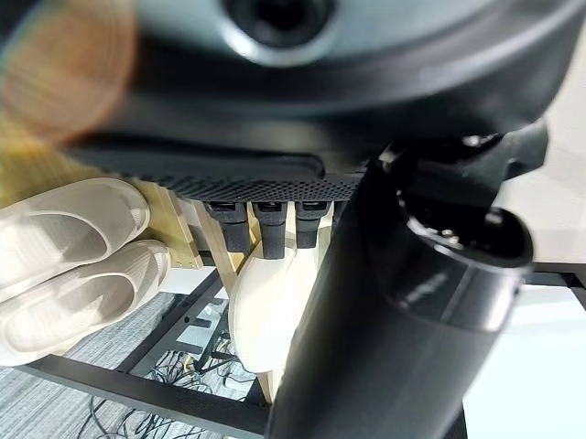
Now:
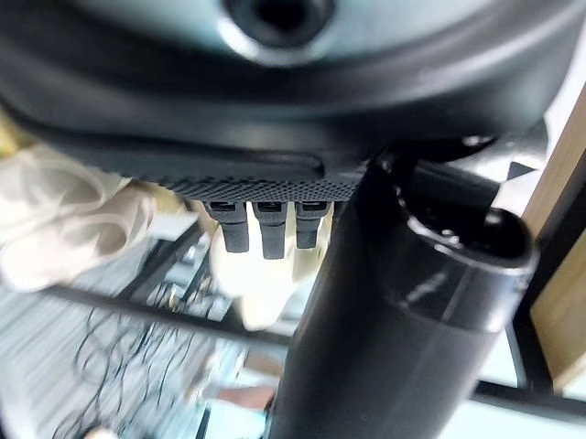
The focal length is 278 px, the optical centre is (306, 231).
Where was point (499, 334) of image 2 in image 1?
on the gripper
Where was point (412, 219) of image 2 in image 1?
on the gripper
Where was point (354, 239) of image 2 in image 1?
on the gripper
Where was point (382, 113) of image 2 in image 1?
on the gripper
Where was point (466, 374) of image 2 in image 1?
on the gripper
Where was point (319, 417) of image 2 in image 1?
on the gripper
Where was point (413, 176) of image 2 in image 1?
on the gripper
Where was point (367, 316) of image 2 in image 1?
on the gripper
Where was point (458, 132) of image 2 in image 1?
on the gripper
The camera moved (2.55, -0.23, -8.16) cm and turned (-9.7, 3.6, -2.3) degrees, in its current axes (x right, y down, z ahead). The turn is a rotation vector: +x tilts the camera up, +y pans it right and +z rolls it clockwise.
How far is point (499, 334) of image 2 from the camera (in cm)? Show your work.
Match in image 1: it moves with the camera, so can't triangulate
Estimated depth ~ 5.3 cm
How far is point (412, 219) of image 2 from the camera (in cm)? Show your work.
Match in image 1: it moves with the camera, so can't triangulate
Estimated depth ~ 4.8 cm
